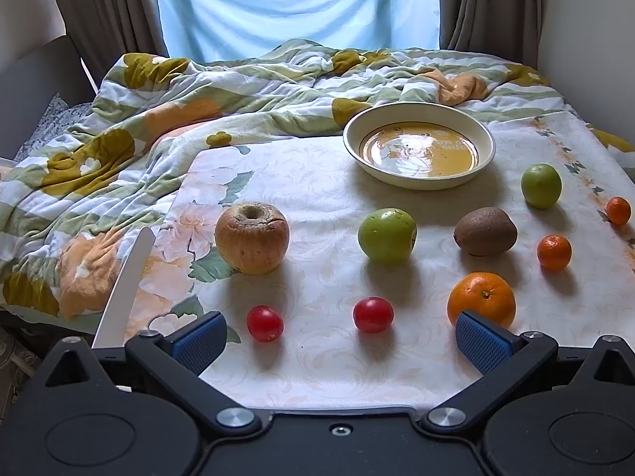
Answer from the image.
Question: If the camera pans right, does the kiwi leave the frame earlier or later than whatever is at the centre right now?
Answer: Later

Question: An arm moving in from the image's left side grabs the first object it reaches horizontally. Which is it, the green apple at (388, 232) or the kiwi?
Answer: The green apple

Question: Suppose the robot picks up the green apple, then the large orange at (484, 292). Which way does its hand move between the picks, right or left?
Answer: Right

